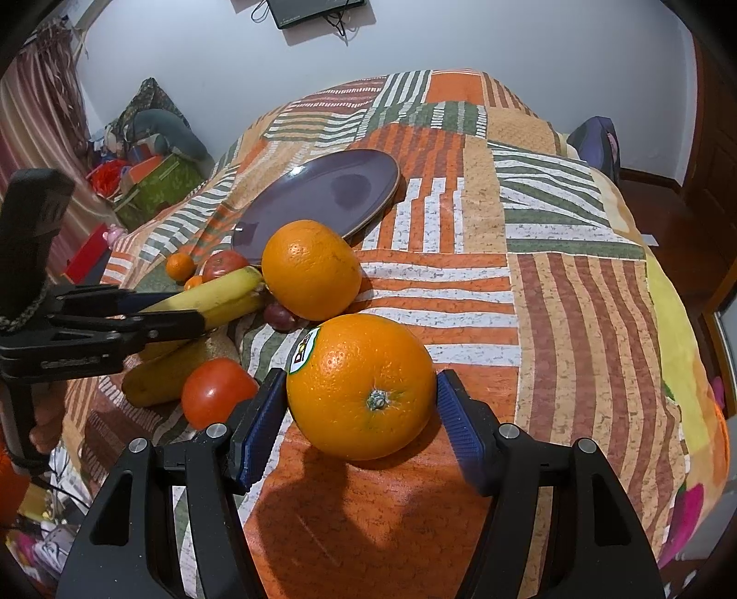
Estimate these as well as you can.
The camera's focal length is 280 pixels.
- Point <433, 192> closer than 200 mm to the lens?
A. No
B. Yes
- A
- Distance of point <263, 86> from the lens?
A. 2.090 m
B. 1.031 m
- B
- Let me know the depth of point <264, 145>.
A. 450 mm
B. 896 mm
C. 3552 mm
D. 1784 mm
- A
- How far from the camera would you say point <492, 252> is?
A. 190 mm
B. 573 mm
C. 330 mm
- A
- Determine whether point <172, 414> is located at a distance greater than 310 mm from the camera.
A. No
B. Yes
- A
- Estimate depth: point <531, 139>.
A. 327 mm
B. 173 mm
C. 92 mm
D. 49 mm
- A
